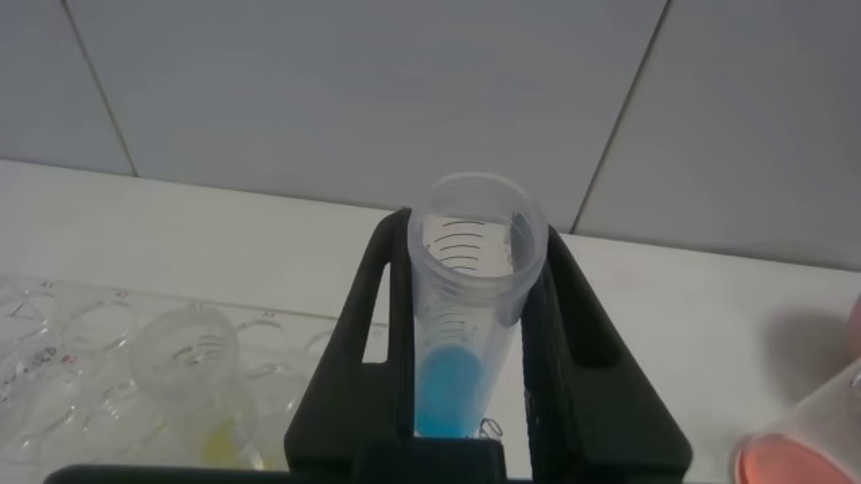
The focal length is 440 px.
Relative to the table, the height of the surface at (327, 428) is 7 in.
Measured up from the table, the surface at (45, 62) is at 4 in.
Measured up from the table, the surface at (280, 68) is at 5 in.
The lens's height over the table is 10 in.
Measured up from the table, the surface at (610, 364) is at 7 in.
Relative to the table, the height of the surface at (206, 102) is 3 in.
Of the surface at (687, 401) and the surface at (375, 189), the surface at (687, 401) is lower.
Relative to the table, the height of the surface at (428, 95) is 4 in.
